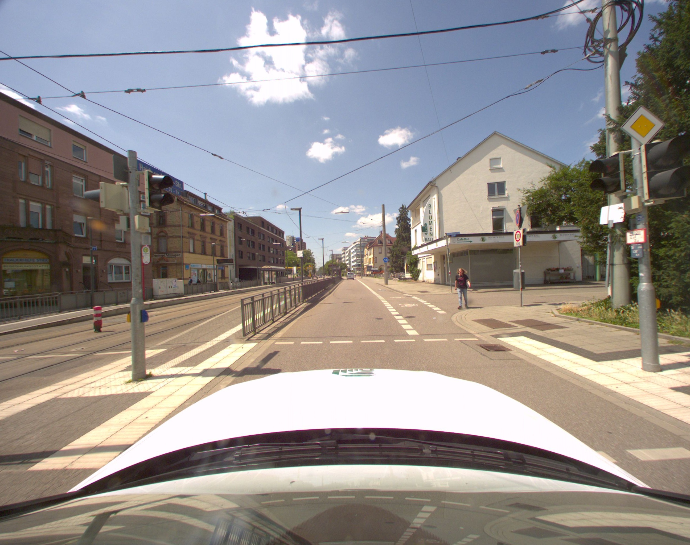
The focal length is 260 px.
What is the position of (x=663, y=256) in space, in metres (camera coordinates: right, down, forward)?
(6.40, -0.30, 5.27)

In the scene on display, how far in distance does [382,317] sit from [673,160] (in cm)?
670

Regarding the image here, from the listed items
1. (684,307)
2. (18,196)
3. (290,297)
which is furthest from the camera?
(18,196)

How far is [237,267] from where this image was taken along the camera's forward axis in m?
53.1

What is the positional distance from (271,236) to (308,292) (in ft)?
224

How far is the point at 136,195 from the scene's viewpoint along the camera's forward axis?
154 inches

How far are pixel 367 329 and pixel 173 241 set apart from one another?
38.8 metres

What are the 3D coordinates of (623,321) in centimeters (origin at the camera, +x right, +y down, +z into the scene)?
(593, 108, 559)

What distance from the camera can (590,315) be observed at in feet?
21.3

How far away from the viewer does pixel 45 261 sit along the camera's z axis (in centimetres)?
1893

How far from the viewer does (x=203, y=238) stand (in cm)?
4140

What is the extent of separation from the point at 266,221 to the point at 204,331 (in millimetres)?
70073

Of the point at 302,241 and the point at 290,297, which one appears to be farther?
the point at 302,241

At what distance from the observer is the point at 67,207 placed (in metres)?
21.4

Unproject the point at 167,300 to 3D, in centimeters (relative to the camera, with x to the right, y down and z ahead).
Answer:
(-1116, 182, 1584)

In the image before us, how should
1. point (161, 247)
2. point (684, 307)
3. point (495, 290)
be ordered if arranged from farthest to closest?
point (161, 247)
point (495, 290)
point (684, 307)

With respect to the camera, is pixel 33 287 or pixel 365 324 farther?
pixel 33 287

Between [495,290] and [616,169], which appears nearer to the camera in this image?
[616,169]

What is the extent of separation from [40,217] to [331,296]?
76.4 ft

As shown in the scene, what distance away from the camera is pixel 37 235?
18512 millimetres

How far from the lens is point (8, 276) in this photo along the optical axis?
698 inches

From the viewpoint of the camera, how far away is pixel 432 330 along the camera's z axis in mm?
6726

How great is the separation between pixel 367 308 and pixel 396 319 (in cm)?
261
